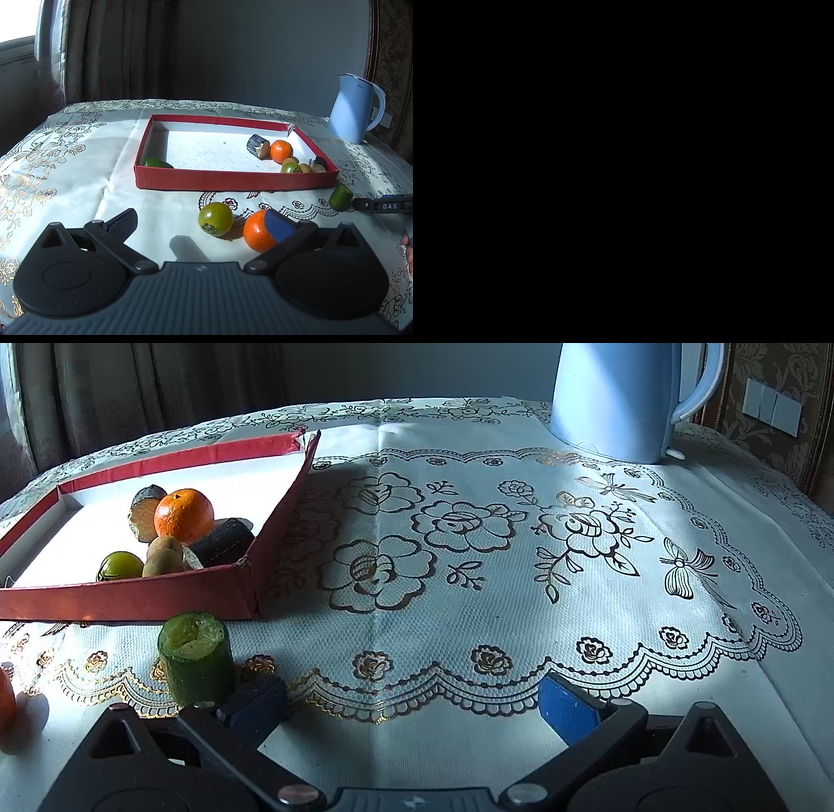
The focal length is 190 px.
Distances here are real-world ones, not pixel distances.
The distance of the spot at pixel (181, 128) from the spot at pixel (366, 148) is about 64.3 centimetres.
The spot at pixel (79, 150) sits 28.8 centimetres from the camera.
Between the green tomato at (290, 168) and the spot at pixel (181, 128), the one more in the foreground is the green tomato at (290, 168).
Looking at the red tray at (232, 180) and the spot at pixel (178, 83), the camera sits closer to the red tray at (232, 180).
From where the picture was taken, the orange at (258, 234) is about 15.6 centimetres away.
